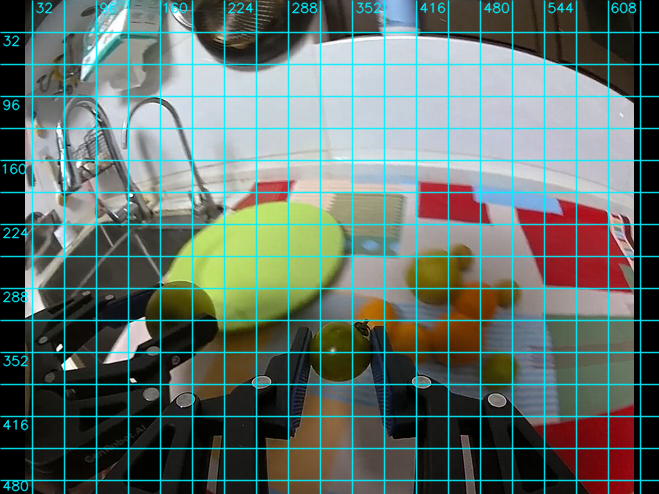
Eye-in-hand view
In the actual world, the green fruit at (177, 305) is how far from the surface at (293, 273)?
About 14.5 centimeters

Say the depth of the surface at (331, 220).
About 31.5 centimeters

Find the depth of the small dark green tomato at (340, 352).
About 9.8 centimeters

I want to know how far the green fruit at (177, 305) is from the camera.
About 13.6 centimeters

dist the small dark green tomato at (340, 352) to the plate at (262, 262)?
About 21.7 centimeters

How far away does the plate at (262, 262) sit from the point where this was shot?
About 29.7 centimeters

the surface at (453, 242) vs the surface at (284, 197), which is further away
The surface at (284, 197)

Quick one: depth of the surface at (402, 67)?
About 29.3 centimeters

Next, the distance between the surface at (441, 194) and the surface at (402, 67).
About 20.0 centimeters

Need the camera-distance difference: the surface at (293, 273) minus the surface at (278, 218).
About -8.4 centimeters

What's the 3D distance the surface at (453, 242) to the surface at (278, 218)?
About 23.1 centimeters

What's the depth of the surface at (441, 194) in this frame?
About 35.0 centimeters

